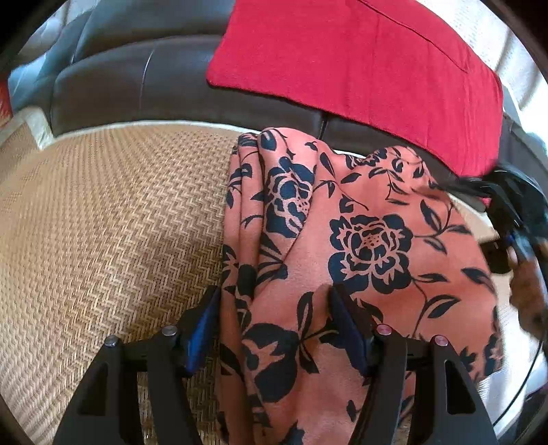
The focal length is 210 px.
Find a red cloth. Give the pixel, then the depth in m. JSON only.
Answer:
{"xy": [360, 68], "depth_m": 0.278}

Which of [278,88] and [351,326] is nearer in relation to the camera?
[351,326]

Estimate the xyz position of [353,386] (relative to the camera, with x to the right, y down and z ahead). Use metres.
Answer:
(0.037, 0.070, 0.072)

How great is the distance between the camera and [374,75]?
0.928 feet

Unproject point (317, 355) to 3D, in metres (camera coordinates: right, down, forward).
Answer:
(0.021, 0.056, 0.084)

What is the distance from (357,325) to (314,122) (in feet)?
1.191

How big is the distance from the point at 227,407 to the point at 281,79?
40.9 cm

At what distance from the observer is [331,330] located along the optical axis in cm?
9.3

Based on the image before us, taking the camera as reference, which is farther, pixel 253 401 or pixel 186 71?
pixel 186 71

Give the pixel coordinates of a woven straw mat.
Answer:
(103, 223)

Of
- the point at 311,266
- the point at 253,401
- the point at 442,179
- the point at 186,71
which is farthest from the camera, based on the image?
the point at 442,179

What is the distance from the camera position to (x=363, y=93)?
11.92 inches

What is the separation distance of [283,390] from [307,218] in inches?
3.59

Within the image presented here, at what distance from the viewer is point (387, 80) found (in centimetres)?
28.6

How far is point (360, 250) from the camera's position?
0.127 metres

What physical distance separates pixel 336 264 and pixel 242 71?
0.345m

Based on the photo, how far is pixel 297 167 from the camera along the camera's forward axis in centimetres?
13.5

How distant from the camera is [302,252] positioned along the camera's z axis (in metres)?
0.108

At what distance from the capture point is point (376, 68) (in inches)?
10.83
